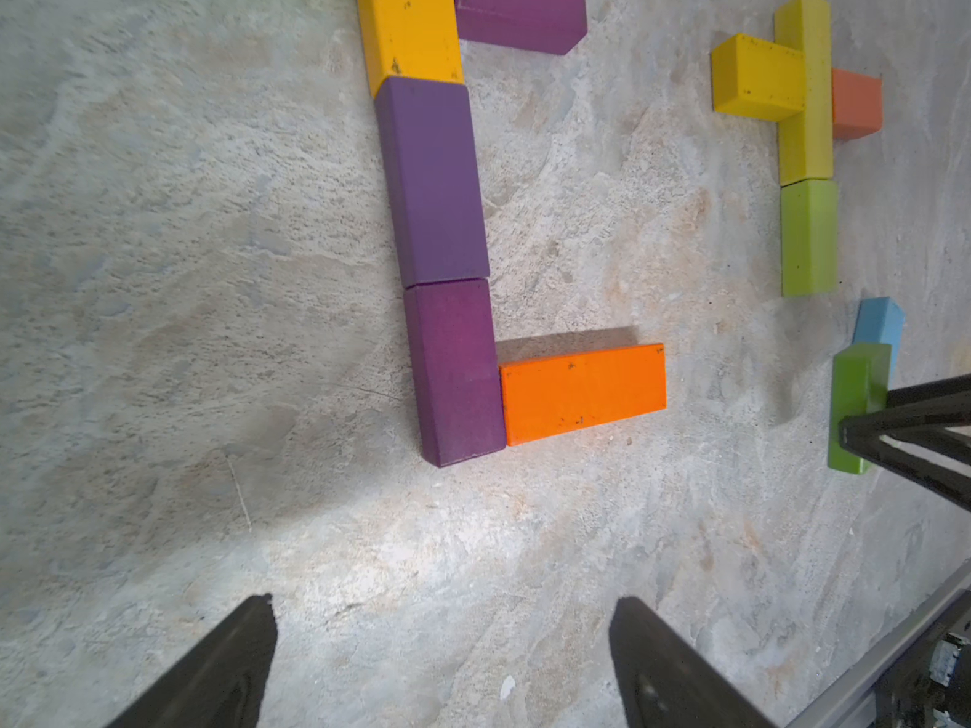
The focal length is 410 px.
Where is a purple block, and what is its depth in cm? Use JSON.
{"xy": [457, 373], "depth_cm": 14.0}
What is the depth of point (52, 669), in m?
0.108
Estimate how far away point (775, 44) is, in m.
0.209
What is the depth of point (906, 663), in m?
0.328
